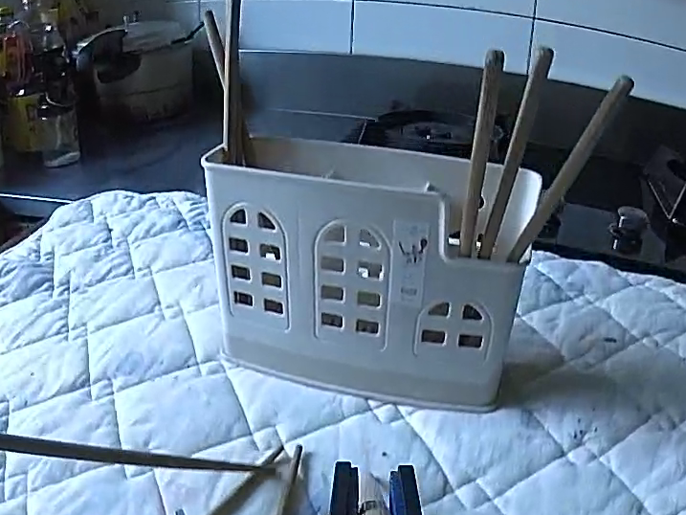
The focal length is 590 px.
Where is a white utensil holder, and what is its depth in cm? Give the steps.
Pixel: (348, 285)
Edges: (213, 247), (519, 294)
Size in pixels = √((519 - 213)² + (294 - 247)²) = 310 px
Physical size ≈ 18.7 cm
Distance from the camera = focal length · physical size / size in pixels = 590 · 18.7 / 310 = 35.6 cm
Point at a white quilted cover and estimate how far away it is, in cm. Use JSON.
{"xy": [625, 484], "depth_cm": 32.3}
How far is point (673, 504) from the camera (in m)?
0.306
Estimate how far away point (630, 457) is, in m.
0.341
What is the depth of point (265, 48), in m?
1.062
